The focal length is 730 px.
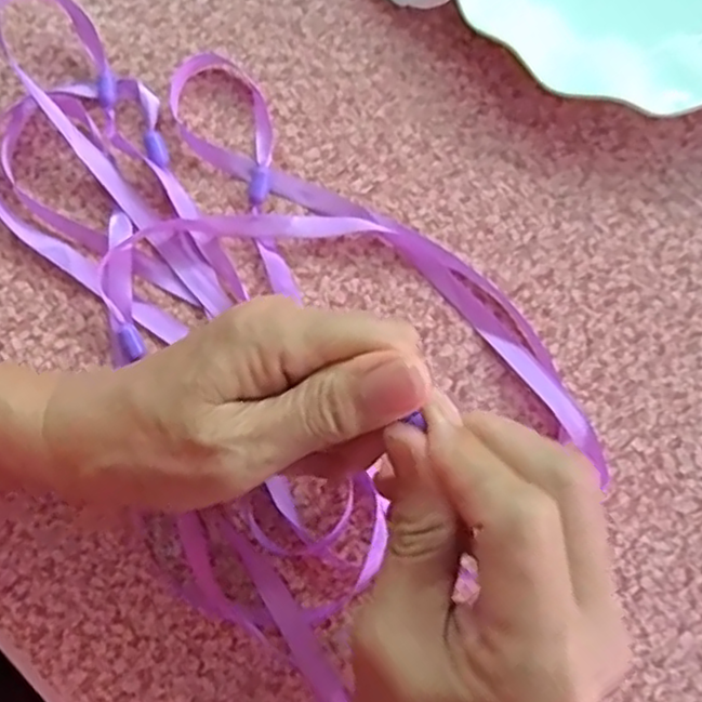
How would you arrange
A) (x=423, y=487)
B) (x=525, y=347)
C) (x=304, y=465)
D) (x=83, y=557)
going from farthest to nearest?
(x=525, y=347)
(x=83, y=557)
(x=304, y=465)
(x=423, y=487)

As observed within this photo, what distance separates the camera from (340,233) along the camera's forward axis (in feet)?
1.039

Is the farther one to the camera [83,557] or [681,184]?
[681,184]

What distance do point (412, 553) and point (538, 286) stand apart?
6.07 inches

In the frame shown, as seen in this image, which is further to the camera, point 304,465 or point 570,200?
point 570,200

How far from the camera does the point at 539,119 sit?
13.29 inches

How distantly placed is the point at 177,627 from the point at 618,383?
0.207 metres

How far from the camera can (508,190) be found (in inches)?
13.04

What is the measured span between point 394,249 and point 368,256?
0.039ft

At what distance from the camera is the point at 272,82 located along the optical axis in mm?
332

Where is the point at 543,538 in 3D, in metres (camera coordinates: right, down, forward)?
(0.048, 0.047, 0.191)

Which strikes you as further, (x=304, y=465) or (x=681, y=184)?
(x=681, y=184)

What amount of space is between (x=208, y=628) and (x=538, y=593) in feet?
0.503

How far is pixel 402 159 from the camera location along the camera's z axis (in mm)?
331

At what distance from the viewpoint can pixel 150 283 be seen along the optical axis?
31.2cm

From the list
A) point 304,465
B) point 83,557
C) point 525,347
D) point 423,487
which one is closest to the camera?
point 423,487

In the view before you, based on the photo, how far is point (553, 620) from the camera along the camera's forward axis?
187mm

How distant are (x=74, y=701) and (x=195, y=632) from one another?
53 mm

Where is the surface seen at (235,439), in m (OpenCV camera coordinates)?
(-0.034, 0.026, 0.213)

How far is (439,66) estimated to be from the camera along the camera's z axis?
0.339 meters

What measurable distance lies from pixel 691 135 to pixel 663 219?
0.139ft

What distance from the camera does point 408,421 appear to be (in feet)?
0.716

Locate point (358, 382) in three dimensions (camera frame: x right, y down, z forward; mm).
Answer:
(2, 9, 214)
